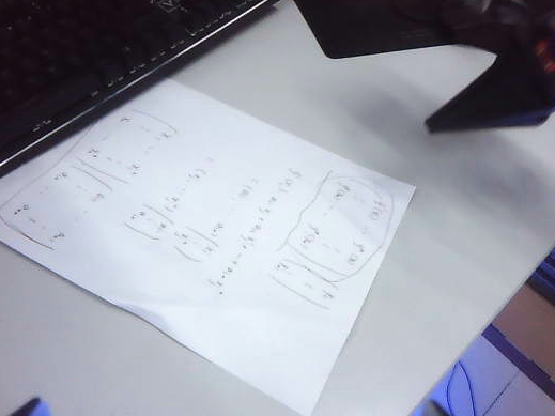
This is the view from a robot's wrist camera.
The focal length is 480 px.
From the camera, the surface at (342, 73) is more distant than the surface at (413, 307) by 0.151 m.
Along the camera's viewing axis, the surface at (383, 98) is 0.476 m out.
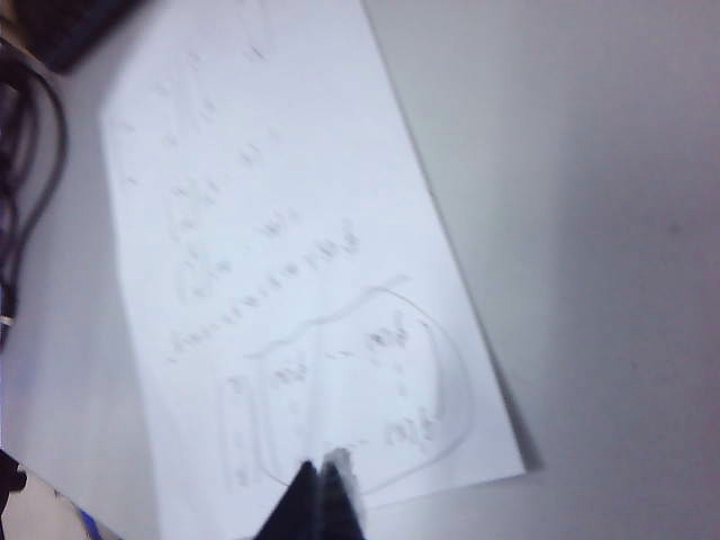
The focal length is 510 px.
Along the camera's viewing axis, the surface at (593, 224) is 0.142 m out.
